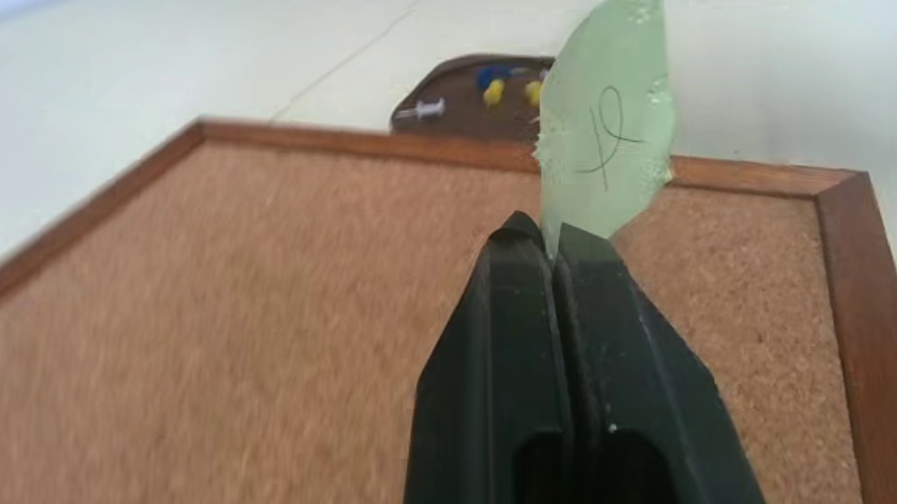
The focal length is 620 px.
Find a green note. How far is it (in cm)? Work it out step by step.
Position in the image: (609, 117)
Edges: (597, 7), (612, 233)
Size in pixels = √((612 - 597)² + (233 - 7)²) = 226 px
True size ≈ 4.3 cm
Depth = focal length × true size / size in pixels = 620 × 4.3 / 226 = 11.8 cm
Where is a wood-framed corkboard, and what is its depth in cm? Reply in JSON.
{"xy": [186, 281], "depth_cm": 20.7}
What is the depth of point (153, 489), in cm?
14.4
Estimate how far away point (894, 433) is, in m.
0.136
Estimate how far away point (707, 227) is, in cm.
20.5
